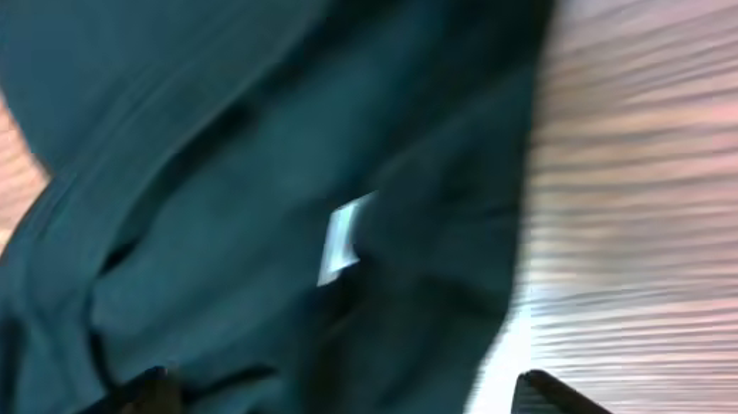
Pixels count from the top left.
I need the distance from the fingertips to the small white sewn-in label. 0.105 m
